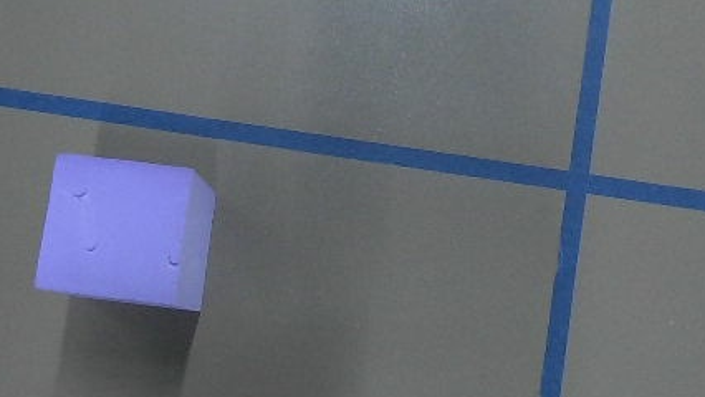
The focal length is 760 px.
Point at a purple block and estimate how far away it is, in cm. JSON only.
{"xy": [128, 224], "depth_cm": 33.0}
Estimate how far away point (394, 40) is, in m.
0.399
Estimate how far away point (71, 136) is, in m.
0.398
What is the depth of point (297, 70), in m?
0.398
